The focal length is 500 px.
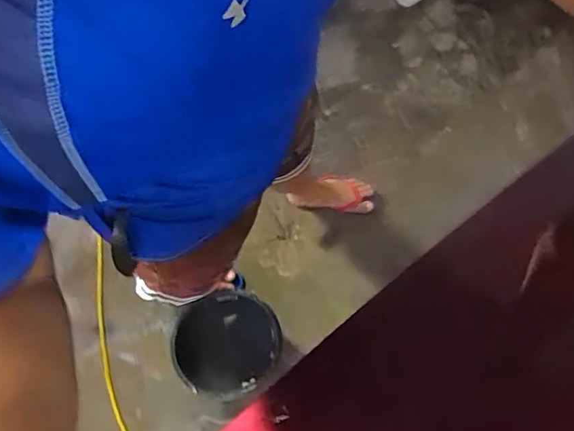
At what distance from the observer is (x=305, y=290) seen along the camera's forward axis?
1.45 metres

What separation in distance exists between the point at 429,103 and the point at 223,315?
92.3 centimetres

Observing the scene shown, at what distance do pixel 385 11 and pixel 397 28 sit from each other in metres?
0.06

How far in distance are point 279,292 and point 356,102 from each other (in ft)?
2.11

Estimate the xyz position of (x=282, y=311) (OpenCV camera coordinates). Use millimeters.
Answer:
(-12, 275, 1408)

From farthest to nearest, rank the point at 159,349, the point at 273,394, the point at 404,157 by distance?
1. the point at 404,157
2. the point at 159,349
3. the point at 273,394

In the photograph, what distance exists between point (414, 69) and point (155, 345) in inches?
45.76

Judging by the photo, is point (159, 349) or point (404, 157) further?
point (404, 157)

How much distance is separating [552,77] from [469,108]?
11.05 inches

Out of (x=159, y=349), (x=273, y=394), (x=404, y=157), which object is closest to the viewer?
(x=273, y=394)

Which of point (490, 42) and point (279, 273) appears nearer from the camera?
point (279, 273)

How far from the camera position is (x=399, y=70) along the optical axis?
1.60 metres

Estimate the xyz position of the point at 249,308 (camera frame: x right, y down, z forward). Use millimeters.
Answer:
(-111, 277, 1460)

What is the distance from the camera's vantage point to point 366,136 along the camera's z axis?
1562mm

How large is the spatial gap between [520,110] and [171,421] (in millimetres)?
1403

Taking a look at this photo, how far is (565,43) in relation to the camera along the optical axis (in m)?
1.62

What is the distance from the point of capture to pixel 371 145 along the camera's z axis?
1.56 meters

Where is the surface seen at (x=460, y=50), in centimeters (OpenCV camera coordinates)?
(56.3, -53.2, 164.0)

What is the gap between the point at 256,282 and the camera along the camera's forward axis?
4.638 feet

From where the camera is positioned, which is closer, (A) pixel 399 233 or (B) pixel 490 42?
(A) pixel 399 233

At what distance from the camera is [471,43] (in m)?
1.65

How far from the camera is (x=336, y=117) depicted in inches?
61.65

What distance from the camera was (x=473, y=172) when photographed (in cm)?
153.7
